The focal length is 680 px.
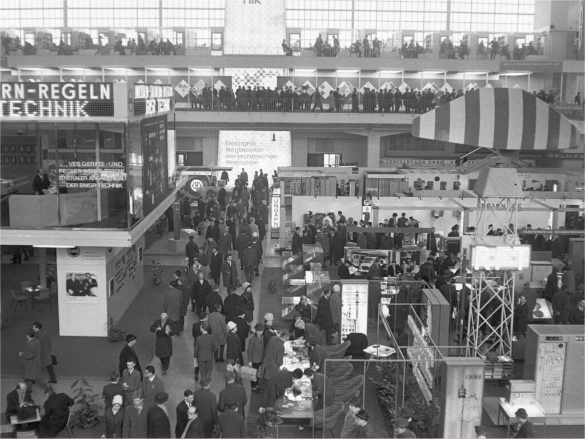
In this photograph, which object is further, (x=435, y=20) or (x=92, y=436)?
(x=435, y=20)

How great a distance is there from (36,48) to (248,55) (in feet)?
40.6

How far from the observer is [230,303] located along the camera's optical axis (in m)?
15.5

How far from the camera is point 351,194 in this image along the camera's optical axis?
101ft

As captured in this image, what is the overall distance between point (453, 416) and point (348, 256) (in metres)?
10.7

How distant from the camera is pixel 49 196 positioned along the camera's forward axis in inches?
588

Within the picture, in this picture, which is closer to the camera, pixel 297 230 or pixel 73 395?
pixel 73 395

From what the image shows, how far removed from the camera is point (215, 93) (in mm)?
37312

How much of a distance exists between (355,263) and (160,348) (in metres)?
8.88

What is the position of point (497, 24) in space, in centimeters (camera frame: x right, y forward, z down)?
(1325, 4400, -1258)

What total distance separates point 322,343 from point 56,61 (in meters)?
30.5

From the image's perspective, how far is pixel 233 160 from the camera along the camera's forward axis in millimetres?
41000

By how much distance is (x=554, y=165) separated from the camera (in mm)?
40188

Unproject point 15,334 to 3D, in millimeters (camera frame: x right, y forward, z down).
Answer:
(-6453, 15828, 2678)

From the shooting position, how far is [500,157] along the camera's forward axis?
14.2 m

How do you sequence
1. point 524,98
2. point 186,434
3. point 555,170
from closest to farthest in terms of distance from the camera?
point 186,434 < point 524,98 < point 555,170

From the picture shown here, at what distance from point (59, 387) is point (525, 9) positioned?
3961 centimetres

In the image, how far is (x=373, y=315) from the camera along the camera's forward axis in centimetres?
1759

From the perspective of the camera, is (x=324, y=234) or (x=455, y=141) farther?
(x=324, y=234)

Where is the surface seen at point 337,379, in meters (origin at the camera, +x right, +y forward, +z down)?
(0.82, 12.30, 2.89)

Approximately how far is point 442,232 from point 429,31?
2182 centimetres

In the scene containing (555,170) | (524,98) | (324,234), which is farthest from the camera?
(555,170)

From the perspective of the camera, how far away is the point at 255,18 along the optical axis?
4138 centimetres
